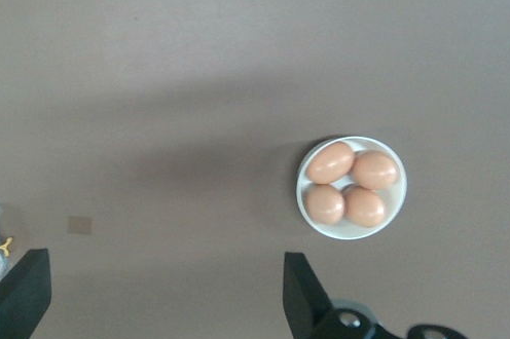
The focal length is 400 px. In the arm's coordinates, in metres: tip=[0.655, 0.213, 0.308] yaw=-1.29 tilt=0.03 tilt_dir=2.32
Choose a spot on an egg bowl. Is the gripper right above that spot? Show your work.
Egg bowl: at (351, 188)
Where the gripper would land: (191, 132)
Error right in the picture ≈ 0.186 m
Error up in the picture ≈ -0.066 m
Picture right, in the arm's axes = (cos(yaw), sin(yaw)) = (cos(-1.29), sin(-1.29)) = (0.277, -0.961)
Picture up, in the arm's axes = (-sin(yaw), cos(yaw)) = (0.961, 0.277)
Move = error right · picture right + error up · picture up = 0.186 · (0.277, -0.961) + (-0.066) · (0.961, 0.277) = (-0.012, -0.197) m
Goal = tip + move = (0.655, 0.213) + (-0.012, -0.197) = (0.643, 0.016) m
Distance to move = √((-0.012)² + (-0.197)²) = 0.197 m
Lined up (within 0.02 m)? 0.197 ≥ 0.02, so no
